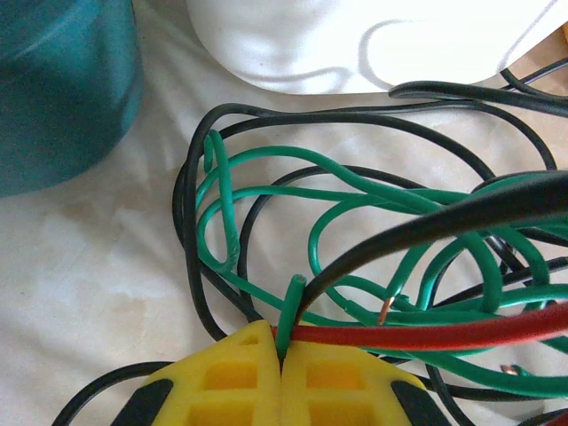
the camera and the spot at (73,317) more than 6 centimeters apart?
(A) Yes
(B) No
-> (A) Yes
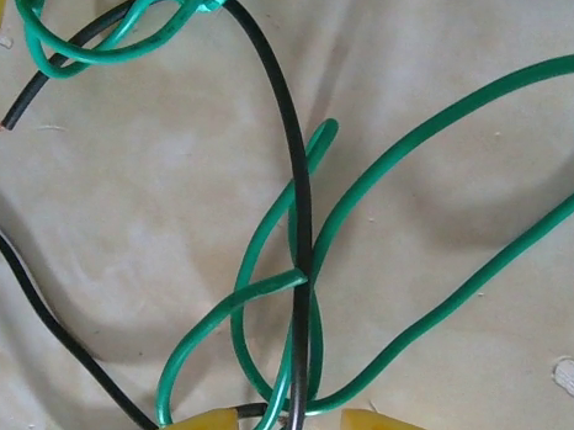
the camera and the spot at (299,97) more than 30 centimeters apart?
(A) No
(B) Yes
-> (A) No
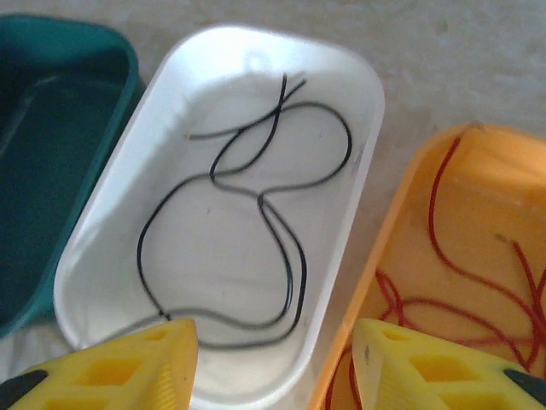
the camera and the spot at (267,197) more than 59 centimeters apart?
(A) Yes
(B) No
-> (B) No
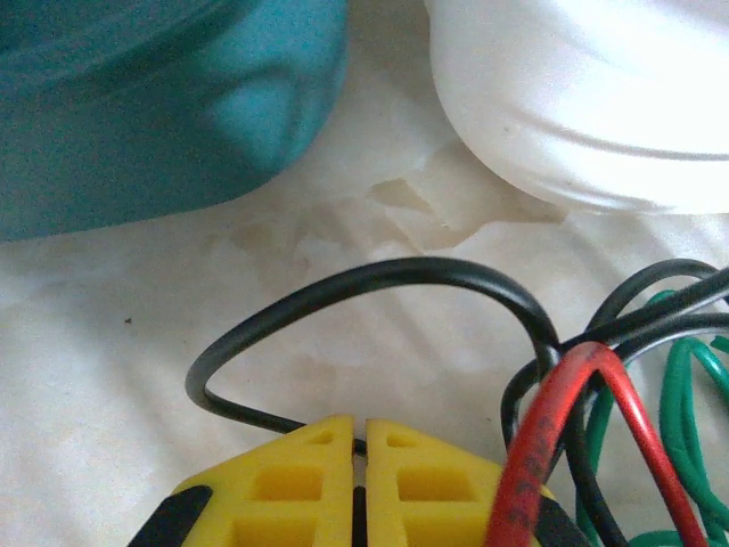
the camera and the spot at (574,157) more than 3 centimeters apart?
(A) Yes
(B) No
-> (A) Yes
